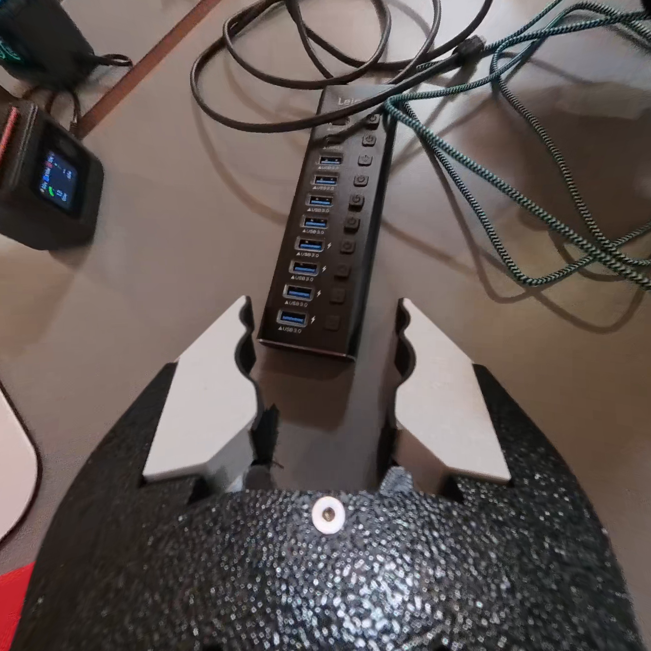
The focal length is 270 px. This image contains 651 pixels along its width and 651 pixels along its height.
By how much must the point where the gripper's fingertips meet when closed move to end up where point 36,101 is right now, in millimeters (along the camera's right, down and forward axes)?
(-260, -186, 93)

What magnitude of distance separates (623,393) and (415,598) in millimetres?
153

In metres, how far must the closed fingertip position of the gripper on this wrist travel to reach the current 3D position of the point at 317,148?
0.089

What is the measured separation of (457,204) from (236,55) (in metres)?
0.204

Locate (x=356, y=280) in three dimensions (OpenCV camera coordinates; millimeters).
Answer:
(15, -22, 136)

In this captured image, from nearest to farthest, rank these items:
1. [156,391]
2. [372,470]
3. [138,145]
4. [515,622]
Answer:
[515,622] < [156,391] < [372,470] < [138,145]

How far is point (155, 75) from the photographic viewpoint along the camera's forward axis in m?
0.234

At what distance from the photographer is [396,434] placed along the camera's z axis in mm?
72

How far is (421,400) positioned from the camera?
0.253ft

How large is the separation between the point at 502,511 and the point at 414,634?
0.028 m

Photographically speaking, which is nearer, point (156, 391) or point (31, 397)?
point (156, 391)

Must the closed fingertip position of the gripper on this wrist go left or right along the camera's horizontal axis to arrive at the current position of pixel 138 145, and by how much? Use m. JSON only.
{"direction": "left", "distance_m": 0.147}

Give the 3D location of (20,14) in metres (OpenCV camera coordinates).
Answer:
(-0.223, -0.228, 0.200)

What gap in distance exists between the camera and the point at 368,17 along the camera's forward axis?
0.216 m

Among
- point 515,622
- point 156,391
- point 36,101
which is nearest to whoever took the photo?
point 515,622

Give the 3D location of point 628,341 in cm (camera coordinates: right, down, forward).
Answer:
(14.7, 0.8, 13.2)

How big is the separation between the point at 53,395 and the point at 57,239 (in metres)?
0.103

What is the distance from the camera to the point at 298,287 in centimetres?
13.9

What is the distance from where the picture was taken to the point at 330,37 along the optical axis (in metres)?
0.216

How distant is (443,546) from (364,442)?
94mm

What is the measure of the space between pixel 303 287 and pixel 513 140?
162 mm

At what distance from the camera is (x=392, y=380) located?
0.470 feet

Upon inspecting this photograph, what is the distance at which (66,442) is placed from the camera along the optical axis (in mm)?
159

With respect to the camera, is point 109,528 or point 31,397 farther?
point 31,397

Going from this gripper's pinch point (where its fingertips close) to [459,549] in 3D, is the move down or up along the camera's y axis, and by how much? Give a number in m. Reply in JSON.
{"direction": "down", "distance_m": 0.053}

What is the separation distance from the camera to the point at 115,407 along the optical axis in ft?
0.526

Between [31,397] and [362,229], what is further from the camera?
[31,397]
